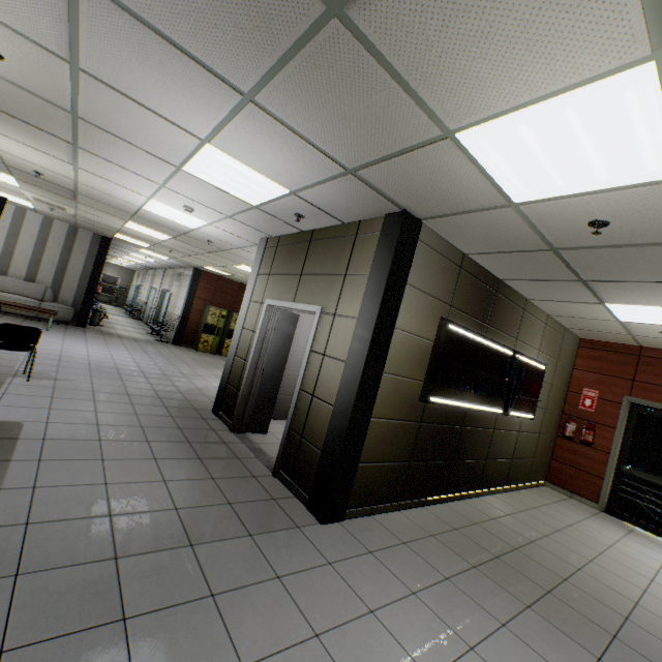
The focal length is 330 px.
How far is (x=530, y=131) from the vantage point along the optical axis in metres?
1.96

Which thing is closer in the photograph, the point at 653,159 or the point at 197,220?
the point at 653,159

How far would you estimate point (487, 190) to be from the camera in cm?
268

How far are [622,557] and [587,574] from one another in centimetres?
133

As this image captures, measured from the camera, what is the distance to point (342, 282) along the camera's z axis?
13.1ft

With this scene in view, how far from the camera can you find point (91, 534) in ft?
7.79

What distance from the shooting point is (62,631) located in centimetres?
169

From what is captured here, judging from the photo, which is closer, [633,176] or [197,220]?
[633,176]

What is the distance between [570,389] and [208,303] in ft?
41.8

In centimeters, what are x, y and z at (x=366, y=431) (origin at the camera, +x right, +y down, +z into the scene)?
(38, 107, 350)

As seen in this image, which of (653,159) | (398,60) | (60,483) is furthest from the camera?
(60,483)

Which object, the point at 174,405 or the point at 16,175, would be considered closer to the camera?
the point at 174,405

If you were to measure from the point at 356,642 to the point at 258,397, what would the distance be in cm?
368

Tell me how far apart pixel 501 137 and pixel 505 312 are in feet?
11.5

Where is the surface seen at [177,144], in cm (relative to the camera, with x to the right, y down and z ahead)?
(-154, -187, 332)

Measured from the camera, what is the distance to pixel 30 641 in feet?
5.26

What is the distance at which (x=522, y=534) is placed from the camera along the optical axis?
436 cm

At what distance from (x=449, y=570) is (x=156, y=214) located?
722 centimetres

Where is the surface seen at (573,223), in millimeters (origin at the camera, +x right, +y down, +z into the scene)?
(2065, -912, 2818)

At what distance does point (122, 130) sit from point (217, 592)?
4.15 meters

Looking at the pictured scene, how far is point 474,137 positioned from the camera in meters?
2.12

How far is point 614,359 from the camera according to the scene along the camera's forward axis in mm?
6730

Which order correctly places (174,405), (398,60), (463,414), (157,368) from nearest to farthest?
(398,60)
(463,414)
(174,405)
(157,368)
